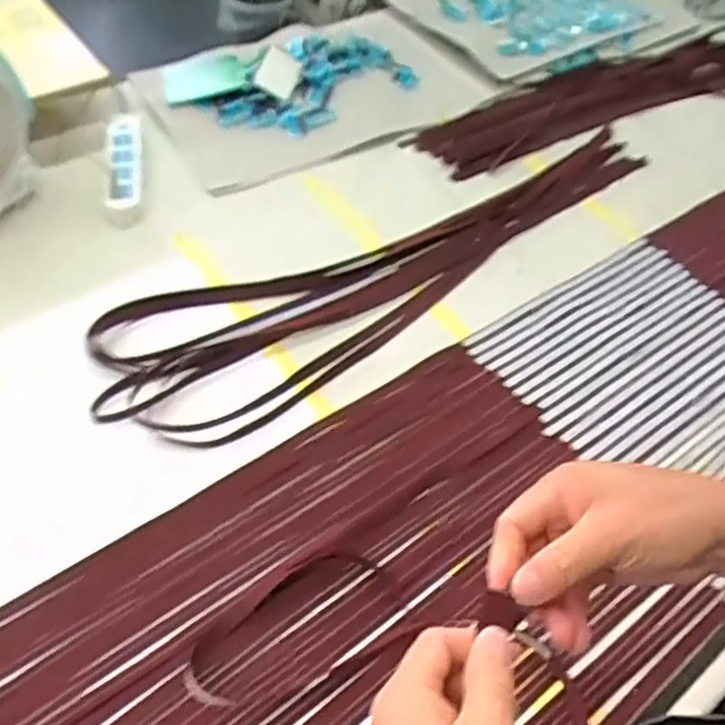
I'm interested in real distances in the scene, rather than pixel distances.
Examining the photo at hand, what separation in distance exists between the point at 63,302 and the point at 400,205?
0.657m

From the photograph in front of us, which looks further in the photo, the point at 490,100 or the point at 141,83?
the point at 490,100

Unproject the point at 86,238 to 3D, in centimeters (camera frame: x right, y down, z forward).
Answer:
(-40.9, -18.4, 102.1)

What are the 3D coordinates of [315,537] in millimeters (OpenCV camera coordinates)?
(-48, 180, 712)

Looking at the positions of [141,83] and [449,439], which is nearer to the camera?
[449,439]

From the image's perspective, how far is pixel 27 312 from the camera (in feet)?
3.490

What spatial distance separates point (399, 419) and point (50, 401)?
0.405 metres

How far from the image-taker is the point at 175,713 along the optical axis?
0.601 metres

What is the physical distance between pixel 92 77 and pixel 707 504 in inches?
46.02

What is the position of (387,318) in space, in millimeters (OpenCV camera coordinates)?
(34, -60, 944)

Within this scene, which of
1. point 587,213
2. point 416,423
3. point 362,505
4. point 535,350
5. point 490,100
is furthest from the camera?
point 490,100

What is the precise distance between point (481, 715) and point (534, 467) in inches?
20.97

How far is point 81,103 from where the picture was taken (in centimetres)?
116.8

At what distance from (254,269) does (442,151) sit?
441 mm

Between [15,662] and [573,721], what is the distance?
20.17 inches

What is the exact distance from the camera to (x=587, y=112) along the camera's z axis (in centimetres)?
130.5

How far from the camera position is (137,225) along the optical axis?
1.004m

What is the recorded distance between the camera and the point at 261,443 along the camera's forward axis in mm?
823

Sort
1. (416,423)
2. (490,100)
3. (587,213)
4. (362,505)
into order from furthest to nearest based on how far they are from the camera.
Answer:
(490,100), (587,213), (416,423), (362,505)

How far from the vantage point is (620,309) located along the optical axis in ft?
3.191

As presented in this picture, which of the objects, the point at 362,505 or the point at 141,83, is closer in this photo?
the point at 362,505

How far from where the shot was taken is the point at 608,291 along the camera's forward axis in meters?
1.000

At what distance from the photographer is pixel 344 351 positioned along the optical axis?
868 millimetres
